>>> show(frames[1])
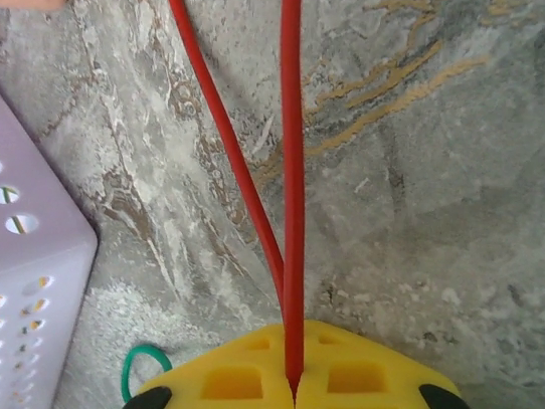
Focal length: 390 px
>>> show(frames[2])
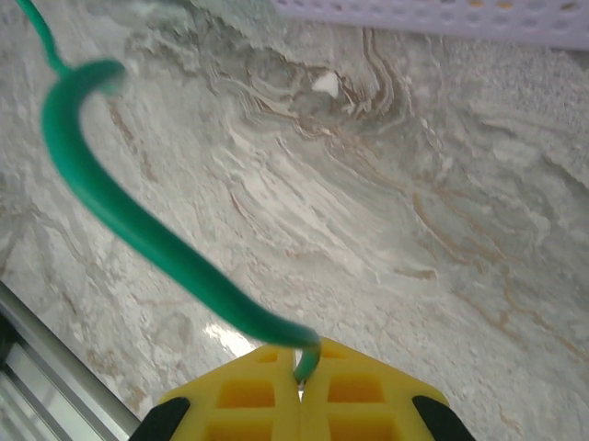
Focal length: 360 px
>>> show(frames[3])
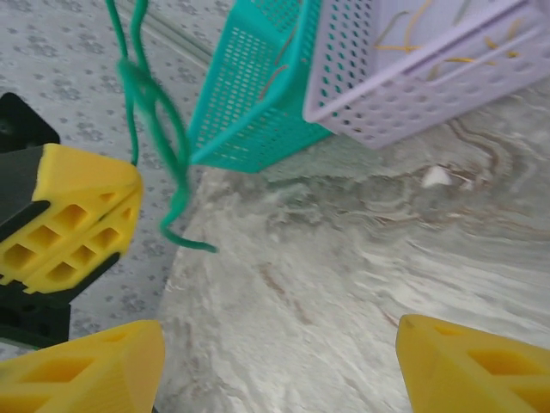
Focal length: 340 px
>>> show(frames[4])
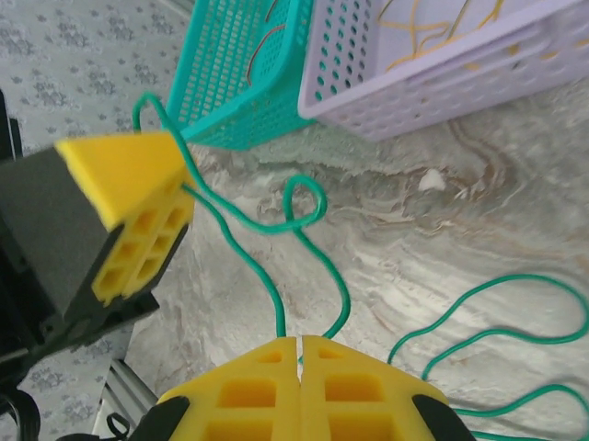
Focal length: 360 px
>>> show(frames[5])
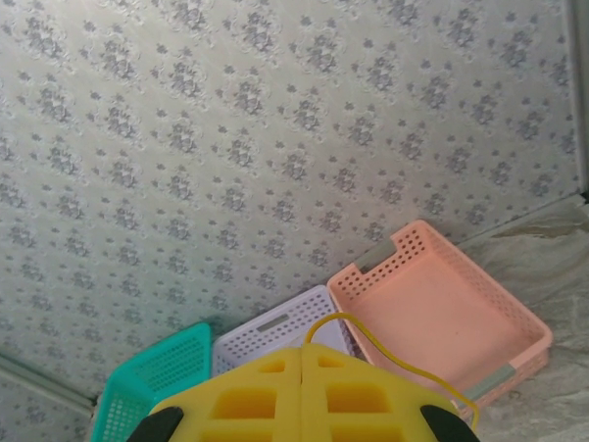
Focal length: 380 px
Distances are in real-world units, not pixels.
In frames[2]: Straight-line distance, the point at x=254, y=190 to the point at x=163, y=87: 14.3 cm.
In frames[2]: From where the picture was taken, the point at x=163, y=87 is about 32.4 cm away.
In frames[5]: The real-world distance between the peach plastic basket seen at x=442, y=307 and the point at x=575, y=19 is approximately 44.5 cm.
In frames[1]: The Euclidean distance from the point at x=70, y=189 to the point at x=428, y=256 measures 14.2 cm.
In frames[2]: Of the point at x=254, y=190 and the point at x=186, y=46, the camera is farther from the point at x=186, y=46.
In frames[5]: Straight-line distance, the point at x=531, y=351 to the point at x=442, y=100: 35.2 cm.
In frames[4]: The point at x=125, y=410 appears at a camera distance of 56.3 cm.
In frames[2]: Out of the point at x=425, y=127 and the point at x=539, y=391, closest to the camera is the point at x=539, y=391.
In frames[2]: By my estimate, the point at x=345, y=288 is 23.3 cm from the camera.
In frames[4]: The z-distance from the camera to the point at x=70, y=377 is 62.5 cm.
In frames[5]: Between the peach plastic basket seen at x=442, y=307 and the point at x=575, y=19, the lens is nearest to the point at x=575, y=19.
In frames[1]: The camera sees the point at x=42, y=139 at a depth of 16.6 cm.
